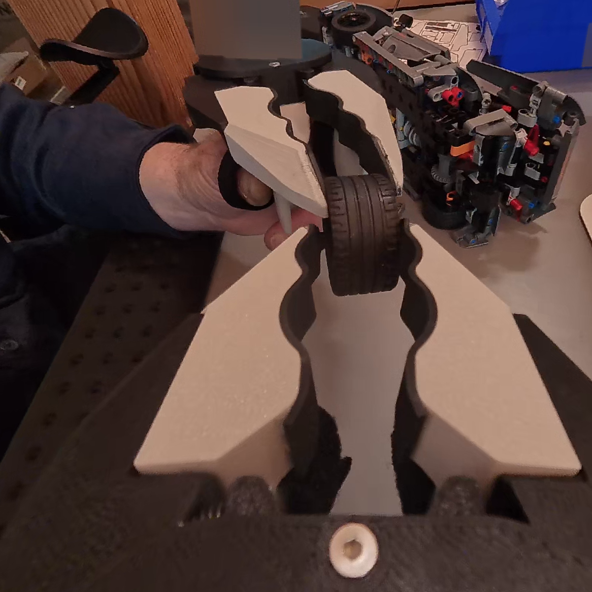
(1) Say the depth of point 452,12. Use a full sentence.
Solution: Point 452,12 is at a depth of 0.579 metres.
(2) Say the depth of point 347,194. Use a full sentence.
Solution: Point 347,194 is at a depth of 0.129 metres.
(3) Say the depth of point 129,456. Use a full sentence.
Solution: Point 129,456 is at a depth of 0.070 metres.
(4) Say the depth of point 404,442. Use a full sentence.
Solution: Point 404,442 is at a depth of 0.252 metres.
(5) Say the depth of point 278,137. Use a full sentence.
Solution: Point 278,137 is at a depth of 0.153 metres.
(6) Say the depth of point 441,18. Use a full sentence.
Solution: Point 441,18 is at a depth of 0.575 metres.
